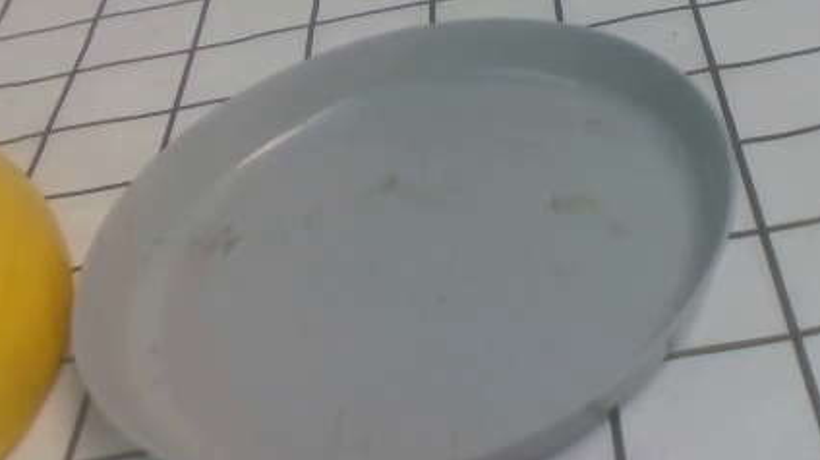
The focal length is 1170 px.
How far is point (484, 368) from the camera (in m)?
0.307
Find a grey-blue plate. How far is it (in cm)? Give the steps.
Location: (418, 252)
Opposite edges: (79, 374), (732, 156)
Span in pixels = sqrt((732 - 79)**2 + (374 - 156)**2) = 688 px
Actual span ~ 18.6 cm
Distance = focal length * actual span / span in pixels = 1170 * 18.6 / 688 = 31.6 cm
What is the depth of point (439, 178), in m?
0.369
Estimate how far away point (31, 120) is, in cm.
44.8
